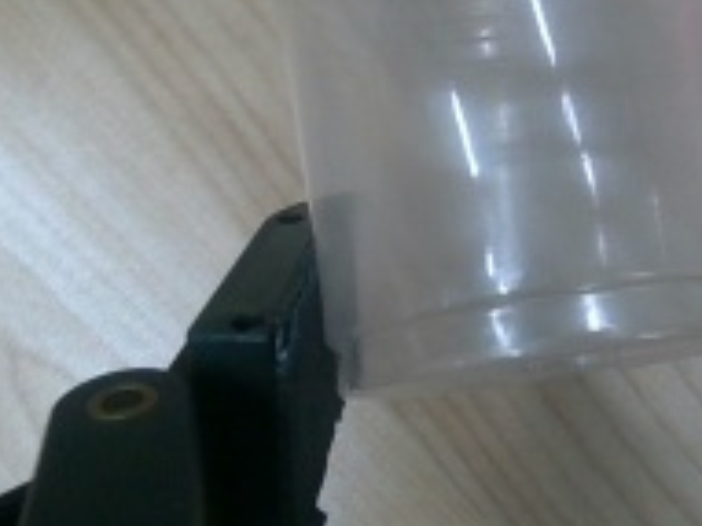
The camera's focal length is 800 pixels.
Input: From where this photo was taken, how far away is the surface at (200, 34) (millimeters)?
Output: Estimated at 154 millimeters.
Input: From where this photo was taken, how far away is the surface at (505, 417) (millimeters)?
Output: Estimated at 151 millimeters.
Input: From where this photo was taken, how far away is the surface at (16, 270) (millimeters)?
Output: Estimated at 155 millimeters.
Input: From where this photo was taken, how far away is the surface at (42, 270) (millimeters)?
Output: Estimated at 155 millimeters.
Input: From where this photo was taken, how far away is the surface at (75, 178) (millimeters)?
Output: Estimated at 155 millimeters.
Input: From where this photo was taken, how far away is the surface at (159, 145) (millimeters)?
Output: Estimated at 154 millimeters.
